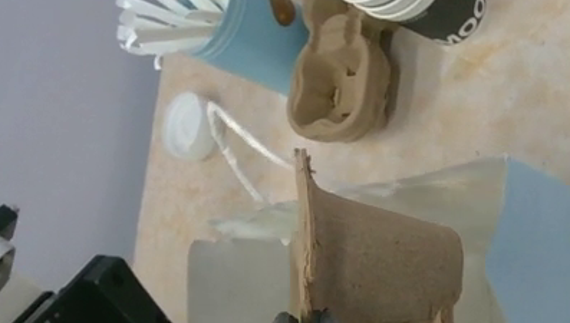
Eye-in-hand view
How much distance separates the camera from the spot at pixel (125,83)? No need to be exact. Somewhere near 1048 mm.
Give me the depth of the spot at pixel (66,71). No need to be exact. It's roughly 981 mm from the lens.
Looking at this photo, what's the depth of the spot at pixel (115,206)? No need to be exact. I'd estimate 1021 mm.
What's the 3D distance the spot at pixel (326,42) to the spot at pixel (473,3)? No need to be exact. That's roughly 154 mm.
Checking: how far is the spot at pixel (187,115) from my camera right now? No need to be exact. Roughly 870 mm from the viewpoint.
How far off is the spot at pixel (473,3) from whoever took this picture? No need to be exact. About 579 mm from the camera.
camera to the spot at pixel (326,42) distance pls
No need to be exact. 660 mm.
